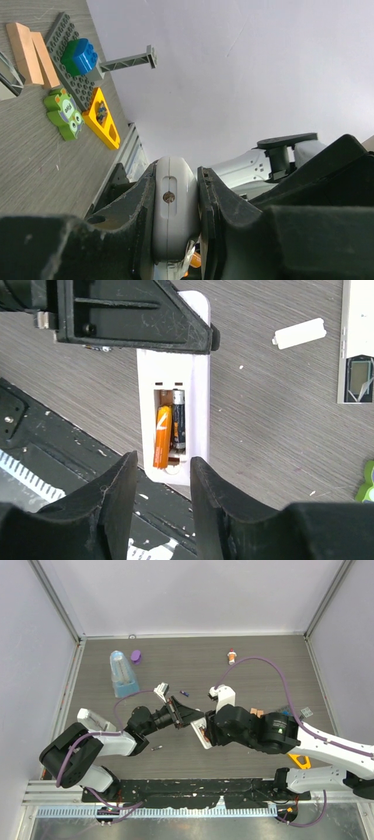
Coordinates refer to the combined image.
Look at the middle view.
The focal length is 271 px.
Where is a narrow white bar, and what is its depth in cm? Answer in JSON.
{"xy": [359, 317], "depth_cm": 30.1}
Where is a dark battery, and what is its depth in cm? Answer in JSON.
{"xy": [178, 420], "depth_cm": 18.3}
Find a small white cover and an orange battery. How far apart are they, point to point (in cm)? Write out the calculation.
Small white cover: pixel (297, 333), depth ≈ 33.5 cm
Orange battery: pixel (162, 436), depth ≈ 18.6 cm
Gap across the image ≈ 20.8 cm
Depth gap = 33.5 − 18.6 = 14.9 cm
Straight-line distance = √(gap across the image² + depth gap²) = √(20.8² + 14.9²) = 25.6 cm
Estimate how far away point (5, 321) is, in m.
0.42
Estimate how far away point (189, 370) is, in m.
0.17
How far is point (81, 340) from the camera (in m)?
0.16
